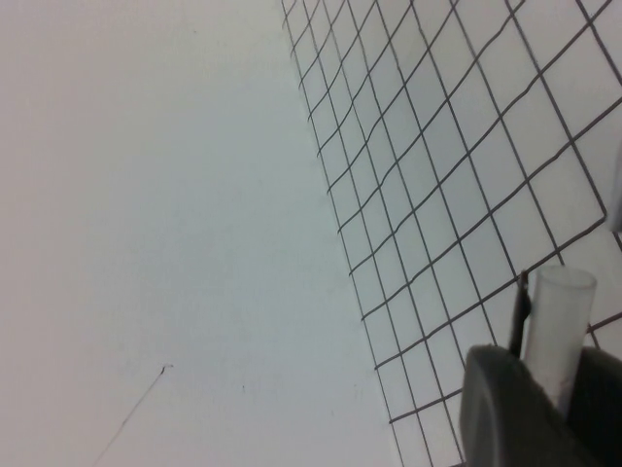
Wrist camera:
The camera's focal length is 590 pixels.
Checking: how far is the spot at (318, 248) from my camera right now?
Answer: 0.592 meters
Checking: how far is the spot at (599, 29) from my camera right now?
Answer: 0.360 meters
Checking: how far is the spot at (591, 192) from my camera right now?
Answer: 0.361 meters
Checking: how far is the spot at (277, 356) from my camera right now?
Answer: 0.518 meters
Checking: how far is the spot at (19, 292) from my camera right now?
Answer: 0.446 meters
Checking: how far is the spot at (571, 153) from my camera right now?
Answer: 0.375 meters
